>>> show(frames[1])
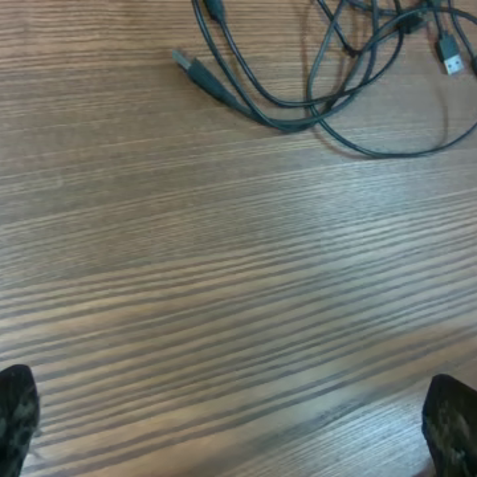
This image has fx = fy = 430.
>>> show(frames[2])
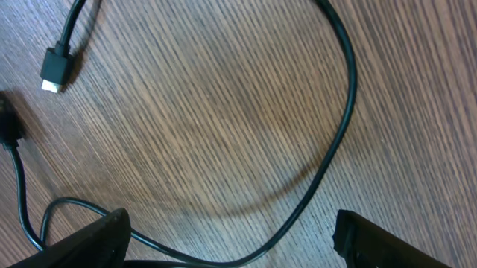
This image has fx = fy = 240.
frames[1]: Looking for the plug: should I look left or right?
Right
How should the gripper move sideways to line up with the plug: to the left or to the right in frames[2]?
Left
